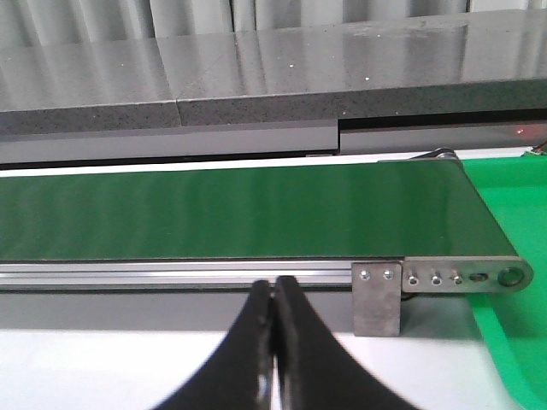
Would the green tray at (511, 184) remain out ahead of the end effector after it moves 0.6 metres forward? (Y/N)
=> N
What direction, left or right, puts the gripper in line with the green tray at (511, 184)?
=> right
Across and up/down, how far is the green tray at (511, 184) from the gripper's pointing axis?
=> right by 0.263 metres, down by 0.080 metres
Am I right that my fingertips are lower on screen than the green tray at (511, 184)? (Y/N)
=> Y
